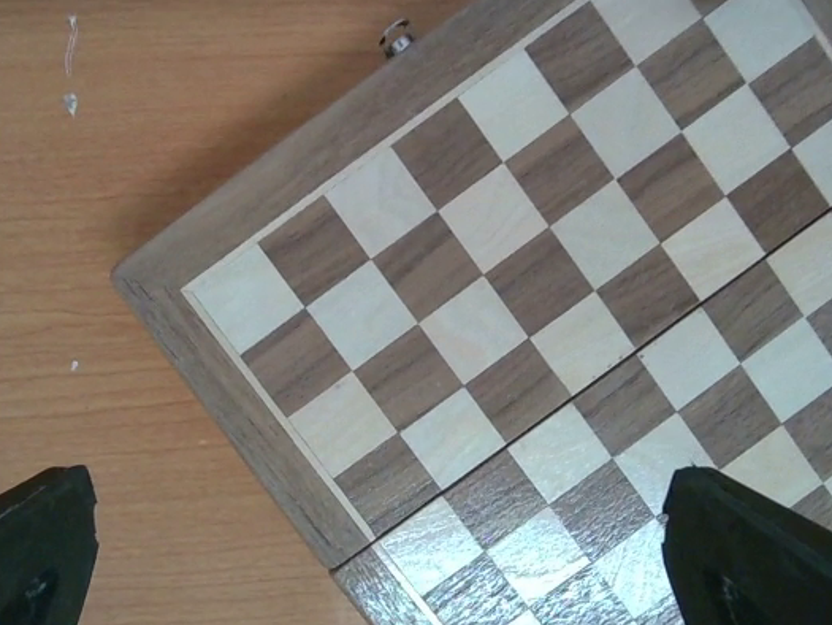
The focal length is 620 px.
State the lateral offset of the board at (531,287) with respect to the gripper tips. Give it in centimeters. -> 5.7 cm right
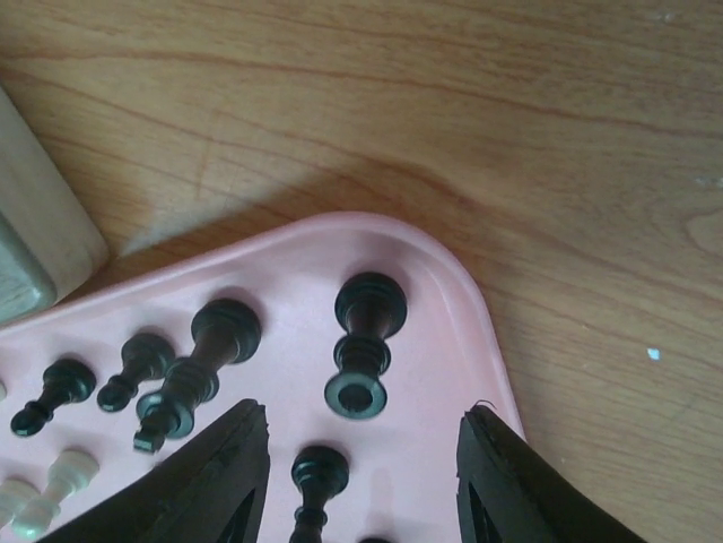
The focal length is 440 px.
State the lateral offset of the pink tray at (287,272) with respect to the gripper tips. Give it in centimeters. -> 2.2 cm left
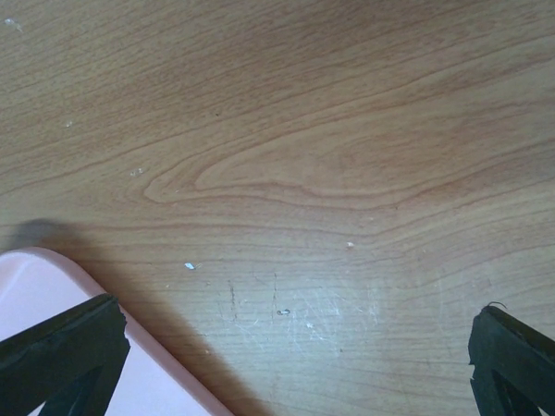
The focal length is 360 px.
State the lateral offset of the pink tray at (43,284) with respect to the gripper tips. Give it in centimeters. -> 13.4 cm left
